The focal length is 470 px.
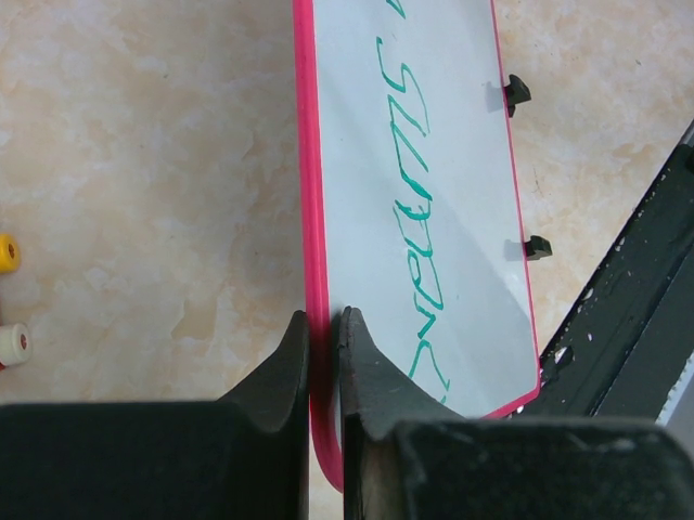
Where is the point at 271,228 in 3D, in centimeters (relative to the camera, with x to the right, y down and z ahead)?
(-6.1, -2.6, 37.7)

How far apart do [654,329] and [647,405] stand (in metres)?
0.070

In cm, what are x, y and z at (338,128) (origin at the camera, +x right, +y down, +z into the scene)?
(-0.3, -4.5, 16.0)

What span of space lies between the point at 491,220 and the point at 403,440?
298 mm

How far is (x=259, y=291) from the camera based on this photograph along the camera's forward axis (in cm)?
36.6

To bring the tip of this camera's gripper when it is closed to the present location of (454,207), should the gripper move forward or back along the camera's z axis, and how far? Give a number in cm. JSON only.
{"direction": "forward", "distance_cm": 10.6}

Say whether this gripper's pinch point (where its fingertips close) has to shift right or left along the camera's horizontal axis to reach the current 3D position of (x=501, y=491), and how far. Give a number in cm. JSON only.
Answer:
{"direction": "right", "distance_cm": 1.6}

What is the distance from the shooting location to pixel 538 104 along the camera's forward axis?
464mm

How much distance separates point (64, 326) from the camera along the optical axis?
0.328 metres

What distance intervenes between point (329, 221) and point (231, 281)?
9.17 inches

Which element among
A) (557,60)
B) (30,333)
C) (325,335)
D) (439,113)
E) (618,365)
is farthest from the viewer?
(557,60)

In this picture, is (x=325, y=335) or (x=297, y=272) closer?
(x=325, y=335)

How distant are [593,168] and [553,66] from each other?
0.363ft

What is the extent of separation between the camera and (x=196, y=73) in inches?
15.08

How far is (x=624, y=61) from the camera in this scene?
0.501 meters

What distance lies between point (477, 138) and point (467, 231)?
2.96 inches

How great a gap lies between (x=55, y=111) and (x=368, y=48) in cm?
28.5

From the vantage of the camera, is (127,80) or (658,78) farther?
(658,78)

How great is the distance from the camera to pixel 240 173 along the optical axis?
0.378 metres

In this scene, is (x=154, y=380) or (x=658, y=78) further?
(x=658, y=78)

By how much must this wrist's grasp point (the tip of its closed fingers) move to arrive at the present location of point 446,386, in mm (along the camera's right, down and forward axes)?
(48, 35, 55)

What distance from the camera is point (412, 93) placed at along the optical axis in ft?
0.731

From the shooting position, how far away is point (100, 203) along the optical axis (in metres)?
0.348

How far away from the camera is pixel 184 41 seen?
385mm

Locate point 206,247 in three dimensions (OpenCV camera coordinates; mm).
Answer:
(-110, -10, 362)

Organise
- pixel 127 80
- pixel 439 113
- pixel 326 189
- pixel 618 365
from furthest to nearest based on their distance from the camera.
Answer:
pixel 618 365 → pixel 127 80 → pixel 439 113 → pixel 326 189

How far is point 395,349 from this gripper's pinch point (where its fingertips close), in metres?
0.034
